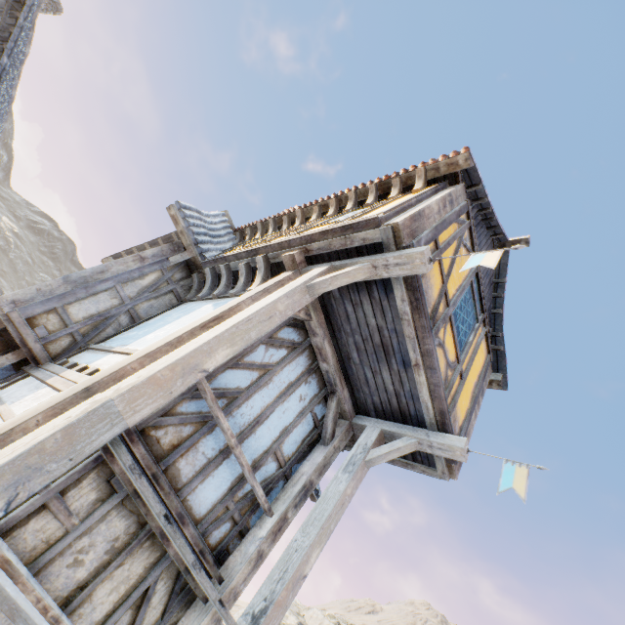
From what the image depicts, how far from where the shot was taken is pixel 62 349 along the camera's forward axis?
4.88 m

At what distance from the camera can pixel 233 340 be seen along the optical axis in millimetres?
2904

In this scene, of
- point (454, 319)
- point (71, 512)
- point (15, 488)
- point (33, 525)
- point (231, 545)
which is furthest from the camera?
point (454, 319)

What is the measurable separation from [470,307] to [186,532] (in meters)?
5.43

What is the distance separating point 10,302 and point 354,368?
5.18m

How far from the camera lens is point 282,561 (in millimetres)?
3527

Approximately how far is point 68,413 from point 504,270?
8.86 metres

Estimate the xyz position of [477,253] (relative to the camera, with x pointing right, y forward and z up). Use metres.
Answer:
(1.64, 3.11, 0.59)

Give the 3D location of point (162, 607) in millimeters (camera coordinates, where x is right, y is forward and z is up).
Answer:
(-1577, 3287, -3107)

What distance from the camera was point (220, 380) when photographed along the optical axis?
3.89 meters

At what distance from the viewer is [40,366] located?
4555 millimetres

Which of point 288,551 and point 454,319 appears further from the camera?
point 454,319

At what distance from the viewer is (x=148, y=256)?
6008 millimetres

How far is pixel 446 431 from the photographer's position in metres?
4.52

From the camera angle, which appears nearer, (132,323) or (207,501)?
(207,501)

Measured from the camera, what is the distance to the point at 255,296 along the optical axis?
3.88 metres

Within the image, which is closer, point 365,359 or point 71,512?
point 71,512

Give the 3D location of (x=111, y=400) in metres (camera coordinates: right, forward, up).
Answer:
(-1.38, 2.14, -0.61)

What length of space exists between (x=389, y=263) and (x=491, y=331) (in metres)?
5.11

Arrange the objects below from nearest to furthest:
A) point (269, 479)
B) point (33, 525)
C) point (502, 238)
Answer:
point (33, 525)
point (269, 479)
point (502, 238)

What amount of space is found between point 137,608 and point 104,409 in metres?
2.52

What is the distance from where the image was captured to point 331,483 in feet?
14.0

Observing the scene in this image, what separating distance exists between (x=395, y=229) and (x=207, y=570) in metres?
4.54
